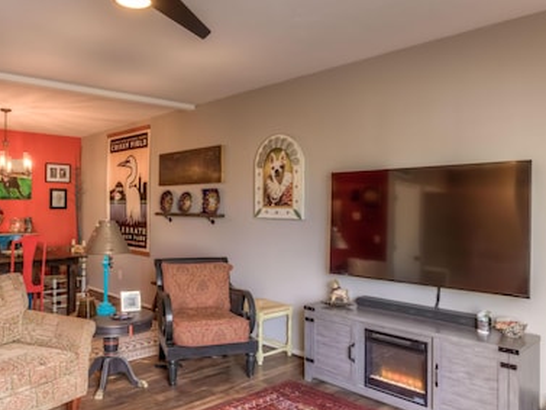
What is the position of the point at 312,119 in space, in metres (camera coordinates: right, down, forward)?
(0.35, -0.80, 4.45)

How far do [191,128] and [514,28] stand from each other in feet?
11.5

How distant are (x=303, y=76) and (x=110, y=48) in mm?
1827

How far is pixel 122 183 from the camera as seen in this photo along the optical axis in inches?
265

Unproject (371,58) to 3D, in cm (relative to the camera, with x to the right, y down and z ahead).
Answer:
(80, -122, 405)

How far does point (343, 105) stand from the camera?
4.22 metres

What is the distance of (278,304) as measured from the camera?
14.9 ft

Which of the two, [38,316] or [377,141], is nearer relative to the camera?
[38,316]

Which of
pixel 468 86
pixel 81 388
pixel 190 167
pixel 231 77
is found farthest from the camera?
pixel 190 167

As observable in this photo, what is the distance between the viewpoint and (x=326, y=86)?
4.35 metres

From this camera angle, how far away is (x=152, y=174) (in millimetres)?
6193

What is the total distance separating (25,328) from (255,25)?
104 inches

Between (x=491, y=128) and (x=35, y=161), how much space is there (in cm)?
657

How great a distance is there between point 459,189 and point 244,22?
1842mm

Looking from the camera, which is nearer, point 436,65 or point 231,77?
point 436,65

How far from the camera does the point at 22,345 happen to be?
9.84 ft

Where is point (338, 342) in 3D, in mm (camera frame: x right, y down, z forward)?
(493, 1072, 3699)

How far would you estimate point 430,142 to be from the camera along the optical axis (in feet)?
12.1

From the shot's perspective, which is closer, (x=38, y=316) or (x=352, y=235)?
(x=38, y=316)

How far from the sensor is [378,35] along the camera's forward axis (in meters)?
3.52

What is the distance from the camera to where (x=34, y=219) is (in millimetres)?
7212

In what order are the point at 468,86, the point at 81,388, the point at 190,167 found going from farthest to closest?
the point at 190,167
the point at 468,86
the point at 81,388

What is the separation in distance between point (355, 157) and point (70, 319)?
2635 mm
